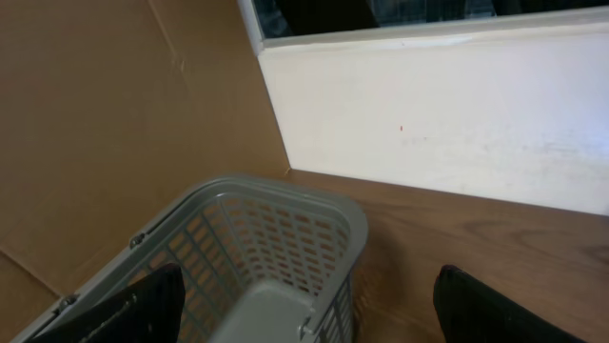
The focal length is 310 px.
### Quick one: depth of point column 304, row 282?
Options: 54.8cm | 19.7cm | 32.9cm | 11.8cm
54.8cm

### camera to point column 106, row 328 distance pls
Options: 9.3cm | 6.6cm
6.6cm

### What's farther from the viewpoint: point column 149, row 310 or point column 580, row 62?
Options: point column 149, row 310 | point column 580, row 62
point column 580, row 62

### How far from the camera would you say point column 503, row 20 is?
Options: 52.2cm | 28.7cm
52.2cm

### Is point column 57, row 87 less than 77cm from the camera?
Options: No | Yes
Yes

### Find the depth of point column 493, row 263.
Options: 58.0cm | 23.4cm | 14.8cm | 36.8cm
58.0cm

